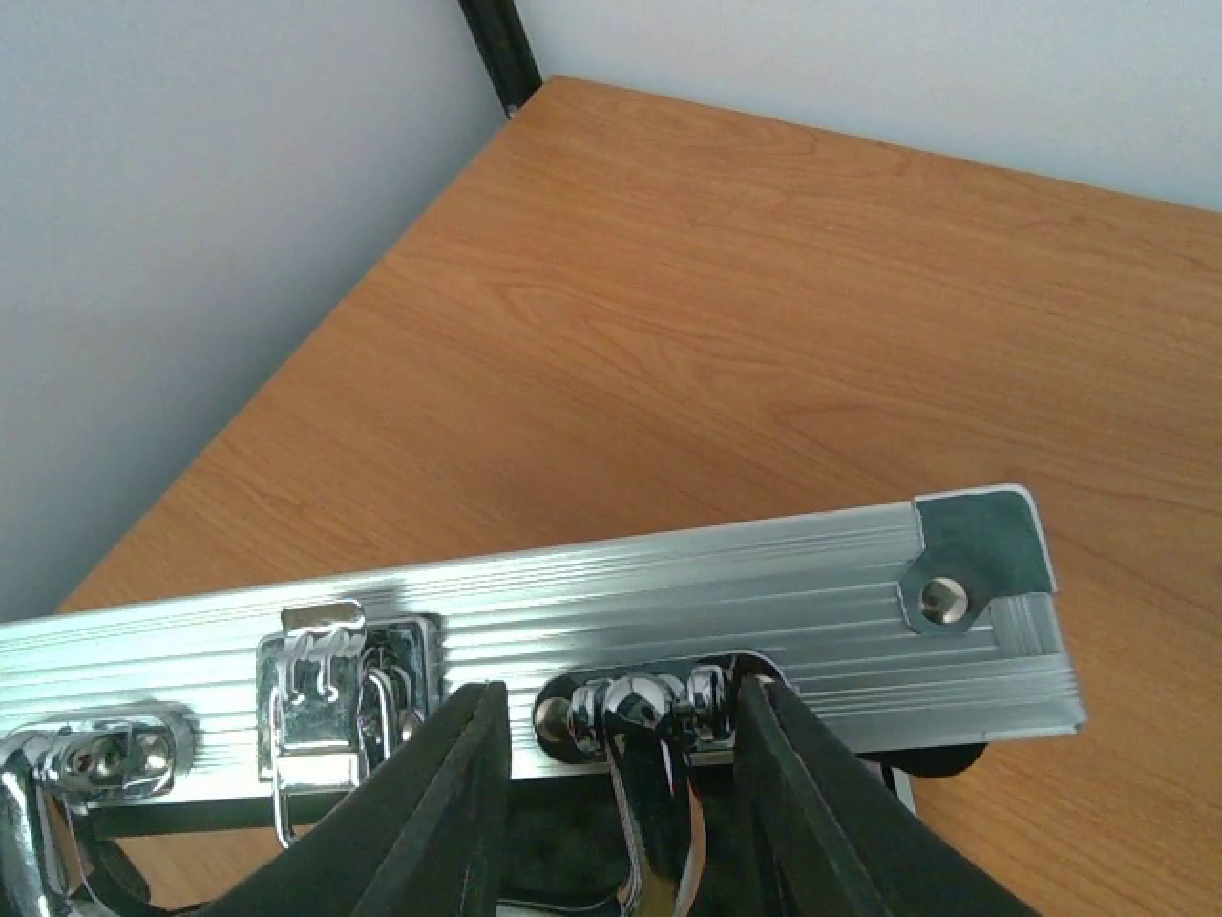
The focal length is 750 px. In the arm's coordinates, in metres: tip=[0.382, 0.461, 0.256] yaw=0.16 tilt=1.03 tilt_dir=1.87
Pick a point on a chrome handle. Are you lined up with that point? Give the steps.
Chrome handle: at (640, 767)
Spot straight below the gripper: (759, 861)
Error right in the picture ≈ 0.008 m (measured parallel to the ground, though from here the point appears left of the landing spot)
Error up in the picture ≈ -0.009 m (measured parallel to the ground, though from here the point appears above the landing spot)
Picture right, in the arm's axes = (cos(yaw), sin(yaw)) = (cos(0.16), sin(0.16)) = (0.987, 0.159)
Picture up, in the arm's axes = (-sin(yaw), cos(yaw)) = (-0.159, 0.987)
Move = error right × picture right + error up × picture up = 0.008 × (0.987, 0.159) + (-0.009) × (-0.159, 0.987) = (0.009, -0.008) m
New position = tip + move = (0.382, 0.461) + (0.009, -0.008) = (0.391, 0.453) m
Length of the move = √(0.009² + (-0.008)²) = 0.012 m
Lined up (within 0.02 m)? 0.012 < 0.02, so yes
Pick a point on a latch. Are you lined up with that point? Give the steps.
Latch: at (335, 698)
Spot straight below the gripper: (759, 861)
Error right in the picture ≈ -0.042 m
Error up in the picture ≈ 0.005 m
Picture right, in the arm's axes = (cos(yaw), sin(yaw)) = (cos(0.16), sin(0.16)) = (0.987, 0.159)
Picture up, in the arm's axes = (-sin(yaw), cos(yaw)) = (-0.159, 0.987)
Move = error right × picture right + error up × picture up = -0.042 × (0.987, 0.159) + 0.005 × (-0.159, 0.987) = (-0.042, -0.002) m
New position = tip + move = (0.382, 0.461) + (-0.042, -0.002) = (0.340, 0.459) m
Length of the move = √((-0.042)² + (-0.002)²) = 0.042 m
Lined up (within 0.02 m)? 0.042 ≥ 0.02, so no
